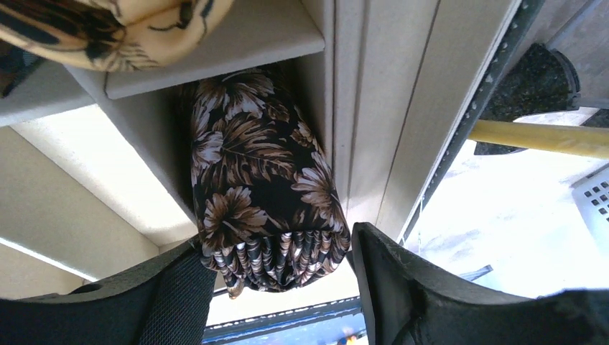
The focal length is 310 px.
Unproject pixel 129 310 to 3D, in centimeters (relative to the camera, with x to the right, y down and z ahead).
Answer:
(-4.0, 3.0, 6.7)

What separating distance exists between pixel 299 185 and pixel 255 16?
0.158 feet

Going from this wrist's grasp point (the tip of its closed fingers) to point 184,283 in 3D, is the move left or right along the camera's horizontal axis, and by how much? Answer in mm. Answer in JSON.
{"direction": "left", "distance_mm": 32}

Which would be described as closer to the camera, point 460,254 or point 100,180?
point 100,180

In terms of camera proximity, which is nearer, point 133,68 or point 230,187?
point 133,68

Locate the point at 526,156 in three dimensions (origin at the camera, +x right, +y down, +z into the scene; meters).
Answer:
(0.213, -0.019, 0.300)

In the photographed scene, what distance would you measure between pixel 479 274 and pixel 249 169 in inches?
37.38

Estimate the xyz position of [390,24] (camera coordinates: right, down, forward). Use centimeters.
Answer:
(2.1, -4.0, 8.1)

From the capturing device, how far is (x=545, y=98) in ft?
0.571

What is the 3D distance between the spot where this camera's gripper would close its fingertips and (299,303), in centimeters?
42.5

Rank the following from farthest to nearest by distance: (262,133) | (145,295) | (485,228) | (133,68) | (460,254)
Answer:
(460,254)
(485,228)
(262,133)
(145,295)
(133,68)

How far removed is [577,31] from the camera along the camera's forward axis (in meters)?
0.177

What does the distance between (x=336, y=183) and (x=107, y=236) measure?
0.126 metres

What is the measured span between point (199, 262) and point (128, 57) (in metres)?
0.078

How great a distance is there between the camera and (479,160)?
0.906ft

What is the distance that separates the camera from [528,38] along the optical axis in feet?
0.563

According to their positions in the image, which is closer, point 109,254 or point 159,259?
point 159,259

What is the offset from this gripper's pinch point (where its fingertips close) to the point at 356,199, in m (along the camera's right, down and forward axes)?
(0.032, -0.013, 0.011)

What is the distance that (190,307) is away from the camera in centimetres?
10.1

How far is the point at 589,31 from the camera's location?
180mm

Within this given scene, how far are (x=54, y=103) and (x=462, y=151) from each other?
0.851 ft

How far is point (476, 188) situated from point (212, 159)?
31.8cm

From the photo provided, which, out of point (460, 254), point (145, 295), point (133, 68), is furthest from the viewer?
point (460, 254)

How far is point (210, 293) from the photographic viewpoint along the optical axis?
0.403ft

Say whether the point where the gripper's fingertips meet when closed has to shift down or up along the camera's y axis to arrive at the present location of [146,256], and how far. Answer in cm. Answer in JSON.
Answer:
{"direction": "down", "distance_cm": 2.8}

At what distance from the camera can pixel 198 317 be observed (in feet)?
0.356

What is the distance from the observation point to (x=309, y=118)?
12.0 centimetres
